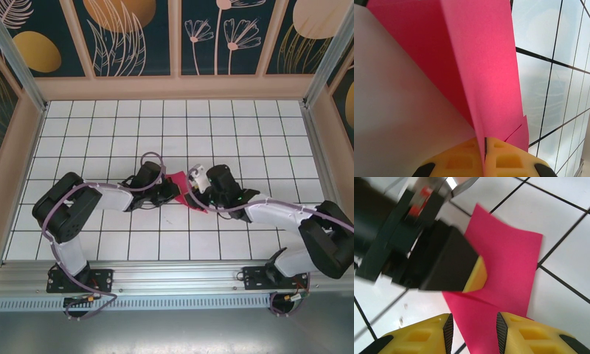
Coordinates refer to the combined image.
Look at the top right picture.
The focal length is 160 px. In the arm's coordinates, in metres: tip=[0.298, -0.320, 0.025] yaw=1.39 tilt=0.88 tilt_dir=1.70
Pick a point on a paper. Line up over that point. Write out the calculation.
Paper: at (479, 65)
Where the gripper would land: (466, 136)
Error right in the image ~ 0.010 m
Error up in the image ~ 0.045 m
Image right, in the arm's axes = (cos(yaw), sin(yaw)) = (cos(1.39), sin(1.39)) = (0.180, 0.984)
Image up, in the arm's axes = (-sin(yaw), cos(yaw)) = (-0.984, 0.180)
Move = error right * image right + error up * image up = 0.010 * (0.180, 0.984) + 0.045 * (-0.984, 0.180) = (-0.042, 0.018) m
Goal = tip + move = (0.298, -0.320) + (-0.042, 0.018) = (0.256, -0.302) m
Distance to move = sqrt((-0.042)**2 + 0.018**2) = 0.046 m
Already lined up (within 0.02 m)? 0.046 >= 0.02, so no
